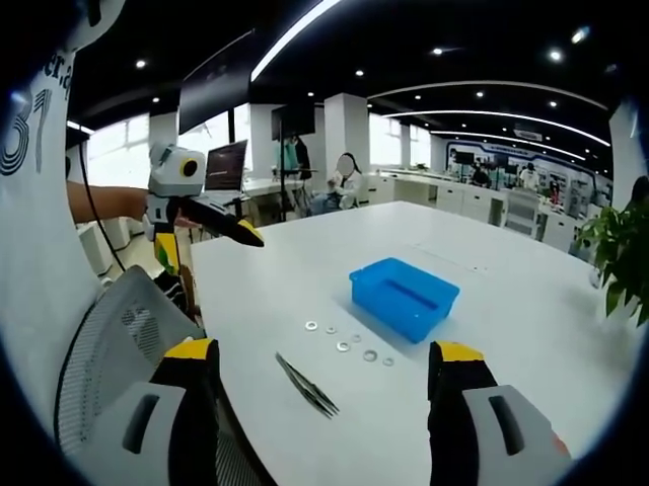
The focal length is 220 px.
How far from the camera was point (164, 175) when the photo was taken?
20.0 centimetres

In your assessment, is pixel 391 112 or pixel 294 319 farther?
pixel 391 112

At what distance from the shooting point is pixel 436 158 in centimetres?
542.1

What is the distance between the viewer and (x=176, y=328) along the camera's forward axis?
0.246 metres

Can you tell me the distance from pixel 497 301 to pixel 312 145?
189.18 inches

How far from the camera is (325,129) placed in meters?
4.400

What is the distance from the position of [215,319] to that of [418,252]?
0.534 metres

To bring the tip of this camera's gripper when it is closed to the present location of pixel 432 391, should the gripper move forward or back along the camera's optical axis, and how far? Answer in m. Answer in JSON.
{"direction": "back", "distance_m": 0.049}

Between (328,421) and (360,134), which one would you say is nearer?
(328,421)

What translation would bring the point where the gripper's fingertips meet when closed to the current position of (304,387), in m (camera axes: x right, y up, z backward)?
(-0.031, -0.109, -0.097)

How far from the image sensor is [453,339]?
0.273 m

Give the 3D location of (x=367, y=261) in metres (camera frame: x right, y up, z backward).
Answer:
(0.103, -0.034, -0.533)

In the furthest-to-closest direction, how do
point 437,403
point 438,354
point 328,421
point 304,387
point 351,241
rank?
point 351,241 → point 304,387 → point 328,421 → point 438,354 → point 437,403

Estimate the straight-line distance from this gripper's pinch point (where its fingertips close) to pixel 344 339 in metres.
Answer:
0.191

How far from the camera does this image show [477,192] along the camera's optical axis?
2.051 metres

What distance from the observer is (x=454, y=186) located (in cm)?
228.7

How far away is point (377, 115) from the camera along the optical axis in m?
4.688

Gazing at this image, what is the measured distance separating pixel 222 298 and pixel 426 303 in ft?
1.309

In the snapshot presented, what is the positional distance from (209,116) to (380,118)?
5322 millimetres

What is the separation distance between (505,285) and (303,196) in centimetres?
227.4

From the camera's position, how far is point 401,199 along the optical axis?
317.2 cm

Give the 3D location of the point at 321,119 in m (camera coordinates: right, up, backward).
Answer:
(-0.106, 2.976, -4.337)

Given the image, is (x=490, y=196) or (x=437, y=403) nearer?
(x=437, y=403)

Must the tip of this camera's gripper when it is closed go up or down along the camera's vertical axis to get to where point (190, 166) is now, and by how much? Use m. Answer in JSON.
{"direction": "up", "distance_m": 0.168}

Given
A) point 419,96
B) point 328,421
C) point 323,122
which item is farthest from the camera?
point 323,122

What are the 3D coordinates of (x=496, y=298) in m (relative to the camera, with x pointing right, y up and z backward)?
(0.368, -0.109, -0.347)

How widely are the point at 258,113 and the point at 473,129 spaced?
5625 millimetres
